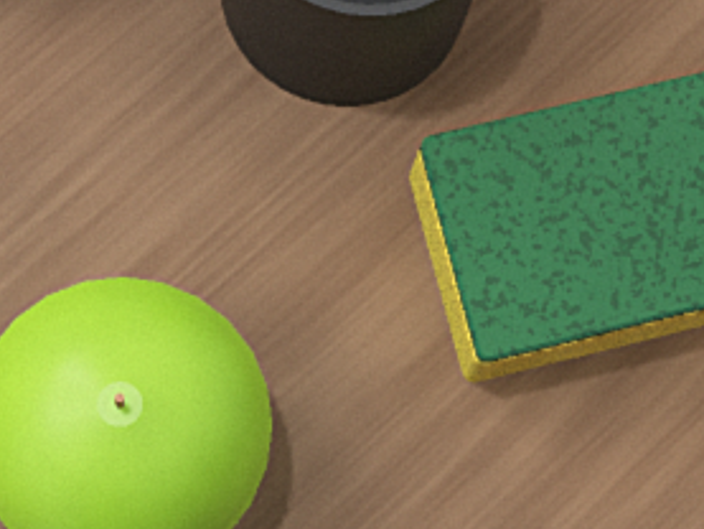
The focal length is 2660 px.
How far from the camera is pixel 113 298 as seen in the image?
2.304ft

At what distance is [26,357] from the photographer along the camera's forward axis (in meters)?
0.695

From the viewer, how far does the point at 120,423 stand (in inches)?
26.93

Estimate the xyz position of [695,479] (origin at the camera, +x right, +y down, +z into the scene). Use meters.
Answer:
(0.099, 0.062, 0.768)

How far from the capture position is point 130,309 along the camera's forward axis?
27.51 inches

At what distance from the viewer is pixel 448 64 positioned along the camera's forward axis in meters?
0.790

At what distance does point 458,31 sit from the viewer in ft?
2.543

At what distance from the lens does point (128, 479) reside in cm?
68.4

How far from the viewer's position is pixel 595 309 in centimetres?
73.8

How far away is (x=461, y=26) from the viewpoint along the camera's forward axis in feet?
2.547
